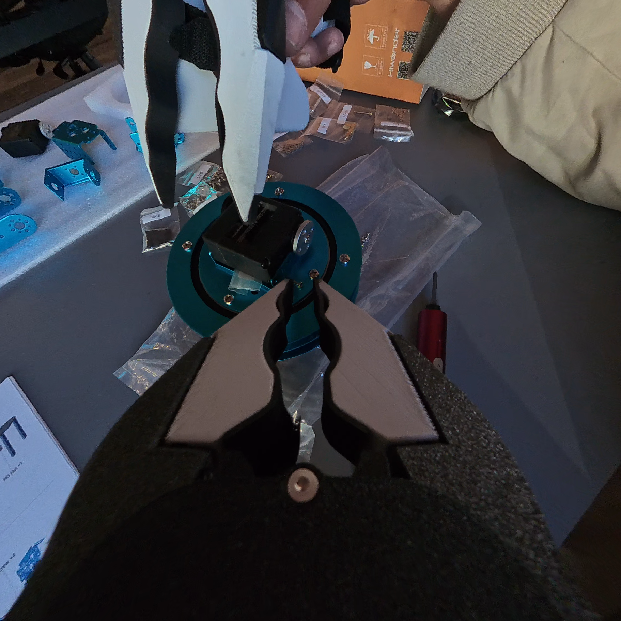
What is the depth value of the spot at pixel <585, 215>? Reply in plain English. The spot at pixel <585, 215> appears at a camera distance of 25.0 cm.
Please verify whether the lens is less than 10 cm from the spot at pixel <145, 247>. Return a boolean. False
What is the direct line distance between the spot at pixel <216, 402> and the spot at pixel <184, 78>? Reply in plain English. A straight line from the spot at pixel <216, 402> to the spot at pixel <184, 78> would be 17.0 cm long.
